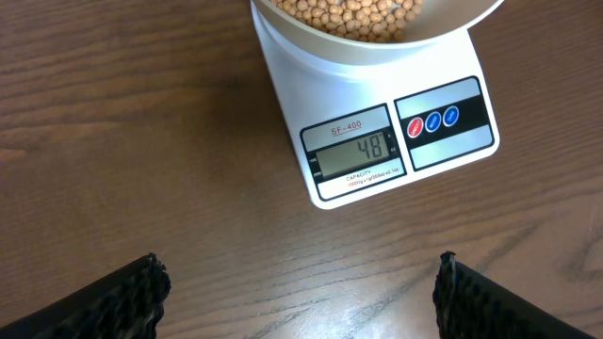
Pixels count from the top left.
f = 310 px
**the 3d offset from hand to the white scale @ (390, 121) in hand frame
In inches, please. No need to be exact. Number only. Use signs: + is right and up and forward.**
[3, 0, 6]

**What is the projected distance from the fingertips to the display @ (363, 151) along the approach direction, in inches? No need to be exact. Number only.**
5

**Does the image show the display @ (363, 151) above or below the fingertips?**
Above.

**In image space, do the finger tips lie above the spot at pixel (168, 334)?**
Yes.

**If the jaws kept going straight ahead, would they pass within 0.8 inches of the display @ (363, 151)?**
No.

